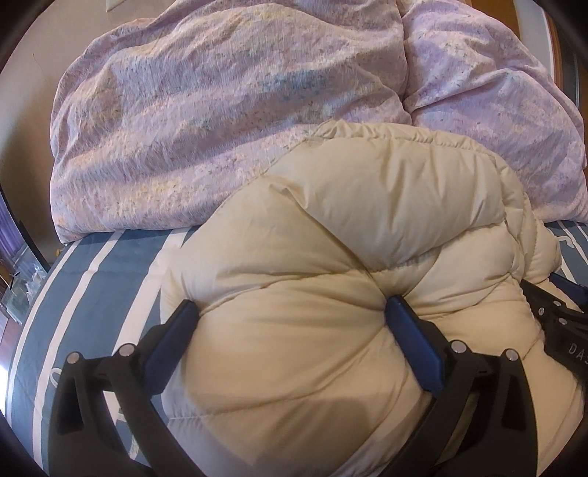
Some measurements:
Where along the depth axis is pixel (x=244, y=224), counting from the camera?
3.6 inches

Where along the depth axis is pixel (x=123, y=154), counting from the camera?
8.2 inches

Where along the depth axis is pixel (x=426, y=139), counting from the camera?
3.6 inches

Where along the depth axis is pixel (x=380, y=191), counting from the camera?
3.3 inches

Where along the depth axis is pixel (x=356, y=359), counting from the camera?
3.2 inches

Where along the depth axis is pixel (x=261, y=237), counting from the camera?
3.5 inches

